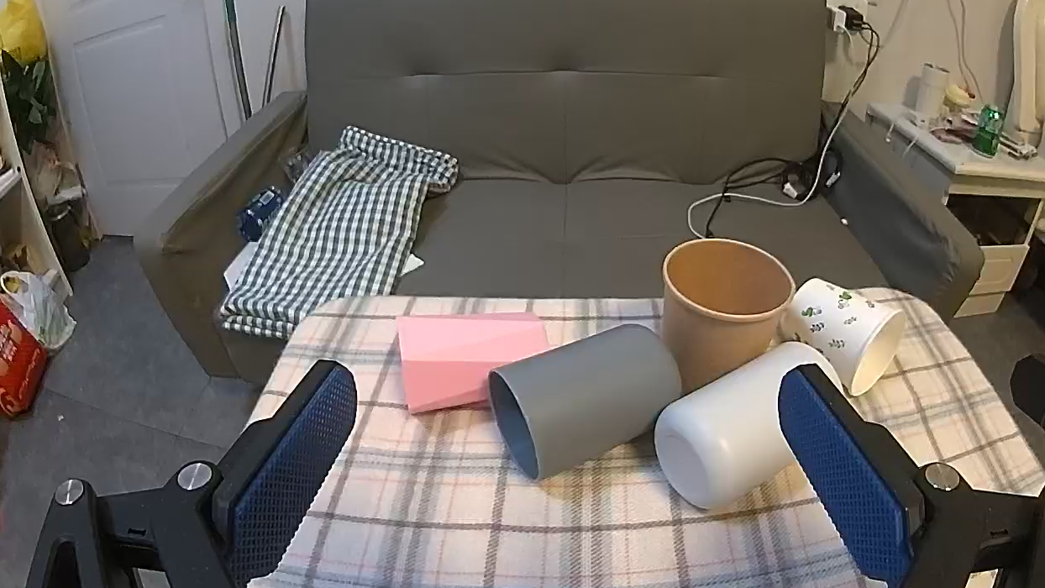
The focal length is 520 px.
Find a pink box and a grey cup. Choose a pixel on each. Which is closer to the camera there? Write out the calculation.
Pink box: at (451, 355), depth ≈ 30.3 cm
Grey cup: at (586, 397), depth ≈ 27.0 cm
Comparison: 27.0 < 30.3
Answer: grey cup
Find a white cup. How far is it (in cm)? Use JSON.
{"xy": [717, 438], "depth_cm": 24.3}
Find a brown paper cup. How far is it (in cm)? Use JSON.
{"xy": [727, 291], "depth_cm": 37.0}
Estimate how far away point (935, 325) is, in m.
0.396
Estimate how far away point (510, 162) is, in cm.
109.3
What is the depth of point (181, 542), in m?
0.046
